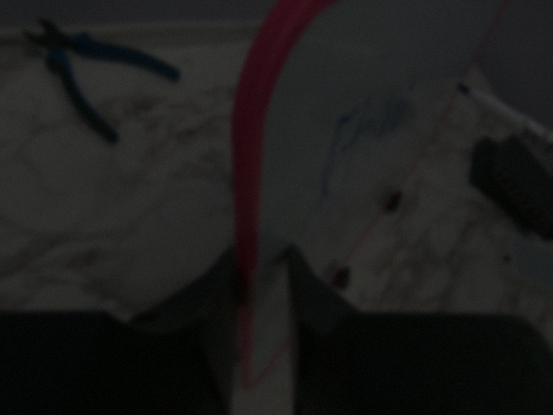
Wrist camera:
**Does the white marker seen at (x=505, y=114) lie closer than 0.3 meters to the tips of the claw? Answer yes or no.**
Yes.

